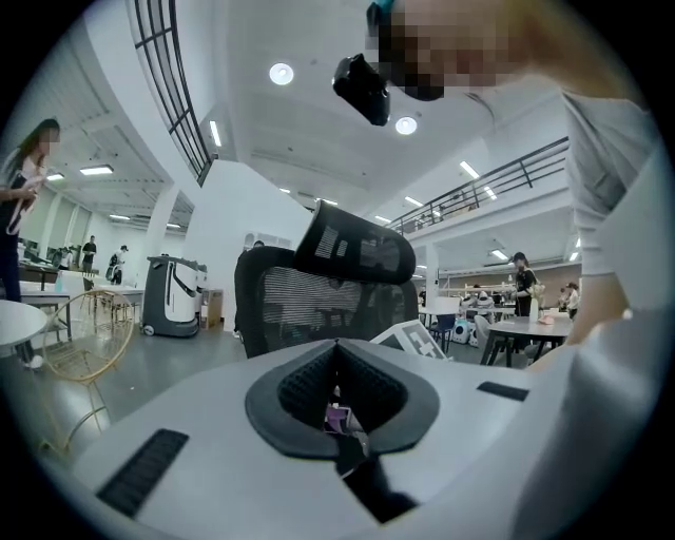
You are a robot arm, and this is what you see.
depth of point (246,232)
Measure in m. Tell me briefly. Point (246,232) appears at a camera distance of 2.89 meters.
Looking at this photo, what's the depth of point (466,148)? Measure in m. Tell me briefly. The photo places point (466,148) at a depth of 3.15 meters.
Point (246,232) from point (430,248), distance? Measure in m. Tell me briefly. The 3D distance between point (246,232) and point (430,248) comes to 4.23 meters.
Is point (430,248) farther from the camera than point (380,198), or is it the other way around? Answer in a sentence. Measured from the camera, the farther of point (430,248) and point (380,198) is point (380,198).
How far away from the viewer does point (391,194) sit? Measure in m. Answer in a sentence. In this image, the depth of point (391,194) is roughly 6.08 meters.
